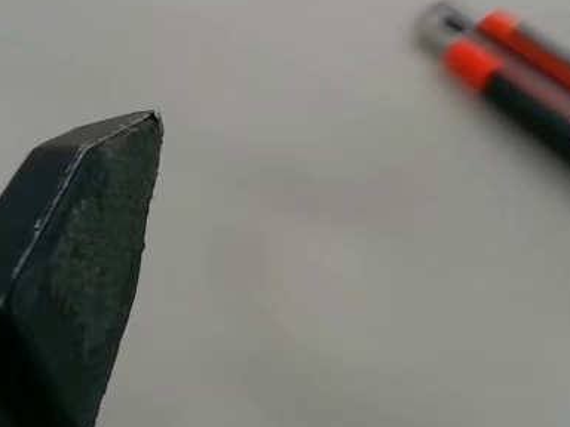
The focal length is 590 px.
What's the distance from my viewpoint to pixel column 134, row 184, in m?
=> Roughly 0.09m.
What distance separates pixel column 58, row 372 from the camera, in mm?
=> I'd say 66mm.
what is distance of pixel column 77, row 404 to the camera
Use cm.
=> 7cm, roughly.
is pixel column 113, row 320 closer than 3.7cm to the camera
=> no
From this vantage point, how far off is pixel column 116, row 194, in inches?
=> Close to 3in.
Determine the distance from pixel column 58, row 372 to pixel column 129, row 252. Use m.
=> Around 0.02m, point to point.
